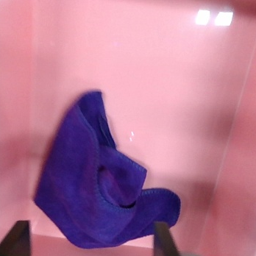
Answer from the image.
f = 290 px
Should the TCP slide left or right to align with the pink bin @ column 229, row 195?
right
